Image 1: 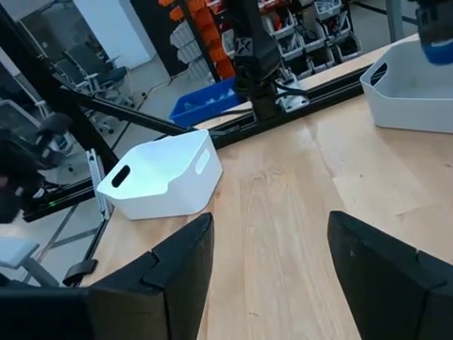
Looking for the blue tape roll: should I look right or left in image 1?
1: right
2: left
1: right
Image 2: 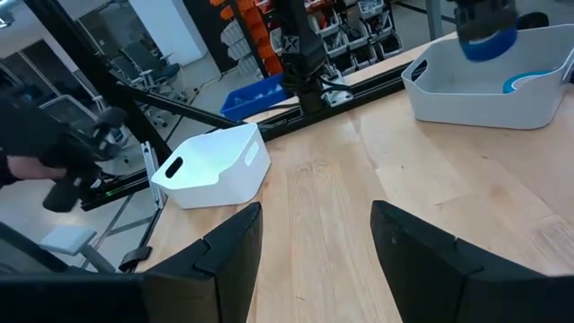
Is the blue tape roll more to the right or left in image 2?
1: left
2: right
2: right
